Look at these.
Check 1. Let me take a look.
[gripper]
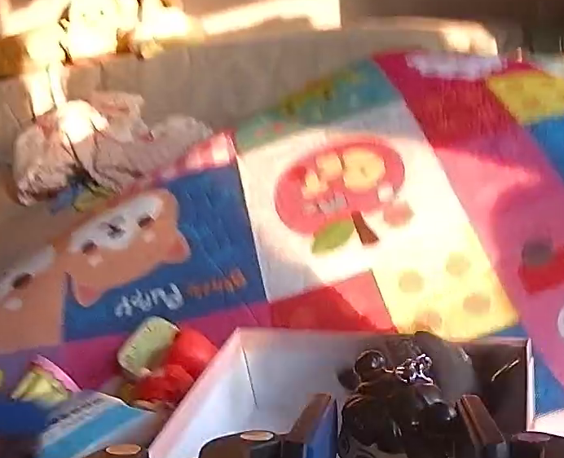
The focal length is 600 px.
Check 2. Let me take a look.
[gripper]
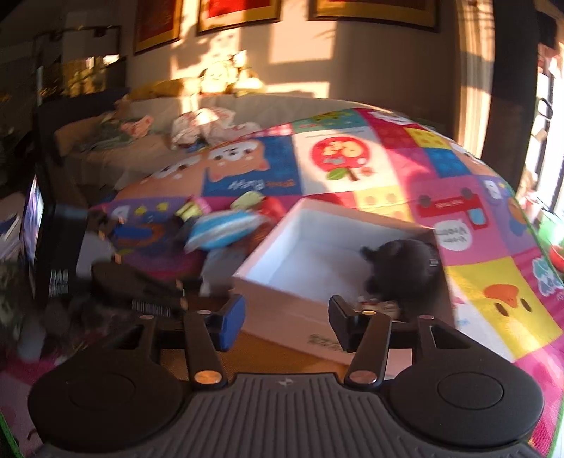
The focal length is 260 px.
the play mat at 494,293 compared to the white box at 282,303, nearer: white box
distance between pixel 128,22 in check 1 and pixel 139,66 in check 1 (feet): 0.7
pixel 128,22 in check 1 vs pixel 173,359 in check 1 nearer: pixel 173,359 in check 1
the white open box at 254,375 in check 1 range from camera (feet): 1.4
